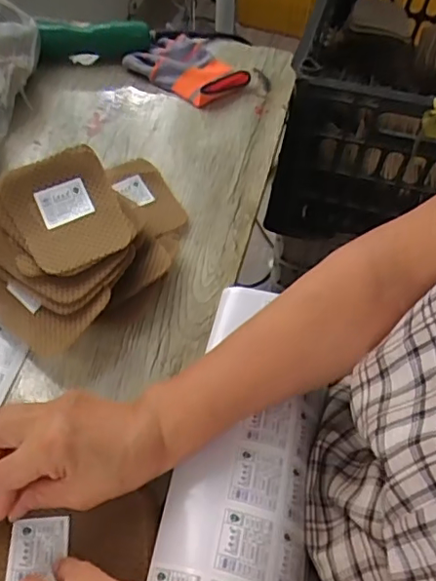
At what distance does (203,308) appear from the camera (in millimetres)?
509

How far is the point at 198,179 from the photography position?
595mm

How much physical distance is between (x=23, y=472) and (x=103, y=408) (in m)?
0.07

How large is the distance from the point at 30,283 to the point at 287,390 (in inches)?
9.17

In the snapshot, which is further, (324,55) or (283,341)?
(324,55)

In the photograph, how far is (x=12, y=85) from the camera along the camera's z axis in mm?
645

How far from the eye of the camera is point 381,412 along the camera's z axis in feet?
1.02

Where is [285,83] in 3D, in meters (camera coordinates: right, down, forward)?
(0.082, -0.256, 0.685)

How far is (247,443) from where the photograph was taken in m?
0.41

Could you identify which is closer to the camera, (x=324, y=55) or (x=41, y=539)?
(x=41, y=539)

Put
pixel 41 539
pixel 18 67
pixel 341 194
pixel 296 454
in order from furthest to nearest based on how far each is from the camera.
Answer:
1. pixel 341 194
2. pixel 18 67
3. pixel 296 454
4. pixel 41 539

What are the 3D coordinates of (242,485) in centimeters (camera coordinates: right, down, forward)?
(1.6, 13.6, 38.7)

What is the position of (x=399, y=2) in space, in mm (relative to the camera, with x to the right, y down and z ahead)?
(307, -491, 957)

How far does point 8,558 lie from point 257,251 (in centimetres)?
89.5

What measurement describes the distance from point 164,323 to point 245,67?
0.40m

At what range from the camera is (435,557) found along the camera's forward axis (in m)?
0.26

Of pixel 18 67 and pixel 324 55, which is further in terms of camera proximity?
pixel 324 55

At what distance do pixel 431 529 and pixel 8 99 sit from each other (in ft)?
2.04

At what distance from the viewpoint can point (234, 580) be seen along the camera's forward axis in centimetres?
34.8

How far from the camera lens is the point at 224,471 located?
39.4 centimetres

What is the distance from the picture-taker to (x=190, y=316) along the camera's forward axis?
1.653ft

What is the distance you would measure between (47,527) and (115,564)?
0.181 feet

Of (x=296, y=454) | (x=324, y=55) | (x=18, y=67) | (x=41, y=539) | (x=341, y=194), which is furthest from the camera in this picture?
(x=324, y=55)
